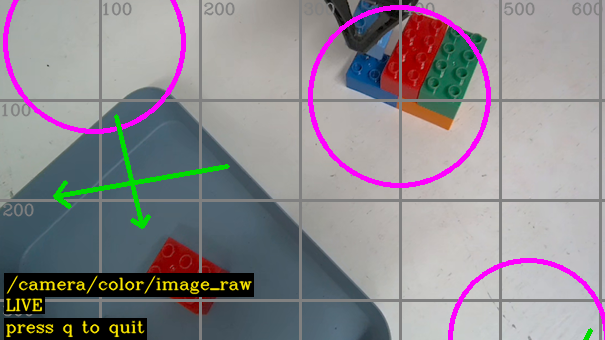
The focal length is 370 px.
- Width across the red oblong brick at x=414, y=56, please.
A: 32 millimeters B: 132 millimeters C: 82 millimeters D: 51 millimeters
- A: 32 millimeters
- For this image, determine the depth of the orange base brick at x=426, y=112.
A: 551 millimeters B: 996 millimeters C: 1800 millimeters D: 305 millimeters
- D: 305 millimeters
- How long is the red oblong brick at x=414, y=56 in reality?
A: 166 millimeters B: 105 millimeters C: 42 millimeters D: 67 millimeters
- D: 67 millimeters
